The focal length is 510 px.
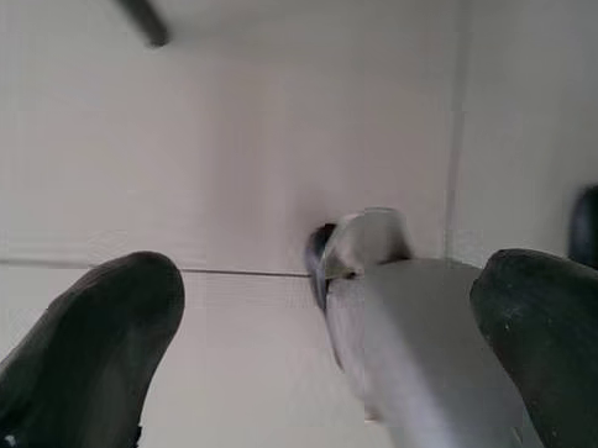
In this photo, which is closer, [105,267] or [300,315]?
[105,267]

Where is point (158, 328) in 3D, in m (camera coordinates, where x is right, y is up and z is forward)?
(-0.025, -0.019, 0.089)

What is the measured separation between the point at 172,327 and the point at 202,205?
527mm

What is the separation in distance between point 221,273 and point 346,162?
20.7 cm

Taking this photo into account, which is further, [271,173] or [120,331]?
[271,173]

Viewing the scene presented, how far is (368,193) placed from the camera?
619 millimetres

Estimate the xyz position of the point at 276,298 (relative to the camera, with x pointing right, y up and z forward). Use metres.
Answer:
(-0.029, -0.094, 0.623)

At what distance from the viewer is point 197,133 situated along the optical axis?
2.003 feet

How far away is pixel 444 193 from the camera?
62.0 cm

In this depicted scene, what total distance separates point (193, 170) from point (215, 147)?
4.0 centimetres

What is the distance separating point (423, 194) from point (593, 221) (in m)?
0.208

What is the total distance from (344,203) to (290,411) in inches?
10.82

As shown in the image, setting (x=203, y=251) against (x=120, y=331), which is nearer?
(x=120, y=331)

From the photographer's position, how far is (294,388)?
24.66 inches

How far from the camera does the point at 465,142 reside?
0.621 m

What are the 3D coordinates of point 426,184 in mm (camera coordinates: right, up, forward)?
(157, 48, 620)

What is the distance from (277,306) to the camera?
62.3 centimetres

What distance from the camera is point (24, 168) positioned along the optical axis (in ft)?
1.965

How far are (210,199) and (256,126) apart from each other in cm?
10.5

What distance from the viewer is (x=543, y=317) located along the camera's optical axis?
0.080 metres

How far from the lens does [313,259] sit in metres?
0.577
